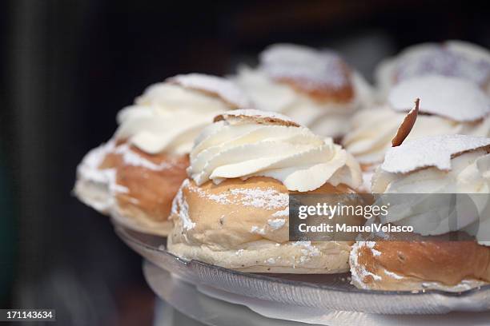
Prompt: Is the whipped cream swirl at <270, 155> more distant from the camera than 60 centimetres?
Response: Nope.

Prompt: delta depth pixel <15, 35> vs the golden brown bun at <249, 228> (centimeters)? A rough figure will do. Reply in plain English.
Response: 17 centimetres, approximately.

Prompt: Of the two, pixel <34, 137> and the pastry lid at <441, 97>, which is closest to the camera? Reply in plain English.
Response: Looks like the pastry lid at <441, 97>.

Prompt: From the camera, how far is pixel <468, 105> (centimeters)? A rough figure will do. Reply in plain English.
Response: 51 centimetres.

Prompt: what depth is pixel <323, 67> at
(in centimeters) A rough figure will do. Reply in plain English.
Response: I'd estimate 64 centimetres.

Prompt: how far the golden brown bun at <249, 228> from the pastry lid at <441, 97>
(in centimeters) A rough figure will do. Reply in plain English.
Response: Around 15 centimetres, point to point.

Prompt: Report the point-to-point distance between the whipped cream swirl at <270, 155> and pixel <468, 105>. (in centimeters) A rough figure will do. Reply in plain English.
Response: Around 12 centimetres, point to point.

